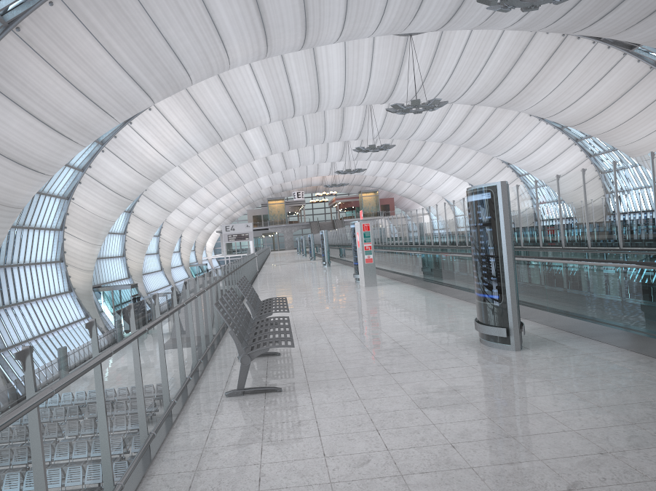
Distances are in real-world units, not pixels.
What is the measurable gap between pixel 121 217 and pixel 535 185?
5266cm

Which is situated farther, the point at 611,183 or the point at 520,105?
the point at 520,105

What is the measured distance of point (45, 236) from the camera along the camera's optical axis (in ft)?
138

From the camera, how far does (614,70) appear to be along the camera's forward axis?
4518cm

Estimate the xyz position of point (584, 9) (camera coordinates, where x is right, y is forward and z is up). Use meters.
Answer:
(12.46, 31.54, 11.51)

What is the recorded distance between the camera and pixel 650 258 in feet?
28.1

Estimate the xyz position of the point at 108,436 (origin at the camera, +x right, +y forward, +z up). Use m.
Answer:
(-1.24, 3.62, -1.08)

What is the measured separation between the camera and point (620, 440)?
13.4ft

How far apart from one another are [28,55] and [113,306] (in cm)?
3027

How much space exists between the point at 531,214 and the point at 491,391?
8202mm

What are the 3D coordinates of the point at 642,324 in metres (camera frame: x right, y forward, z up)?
(3.19, 6.63, -0.80)

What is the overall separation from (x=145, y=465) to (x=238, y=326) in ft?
7.59

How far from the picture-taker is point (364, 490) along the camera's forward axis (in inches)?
142

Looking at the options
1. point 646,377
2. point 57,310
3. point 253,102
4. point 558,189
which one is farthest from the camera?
point 253,102

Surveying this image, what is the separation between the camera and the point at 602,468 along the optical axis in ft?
12.0

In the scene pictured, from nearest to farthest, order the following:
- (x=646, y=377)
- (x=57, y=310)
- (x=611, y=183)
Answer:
(x=646, y=377) → (x=611, y=183) → (x=57, y=310)

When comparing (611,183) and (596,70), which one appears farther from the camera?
(596,70)

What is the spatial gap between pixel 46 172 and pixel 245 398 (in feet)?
91.7

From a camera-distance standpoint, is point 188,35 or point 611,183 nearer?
point 611,183

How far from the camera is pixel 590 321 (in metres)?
7.55

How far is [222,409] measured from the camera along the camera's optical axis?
564 cm

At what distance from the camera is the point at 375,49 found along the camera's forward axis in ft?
142

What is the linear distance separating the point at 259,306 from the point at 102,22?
1912 cm
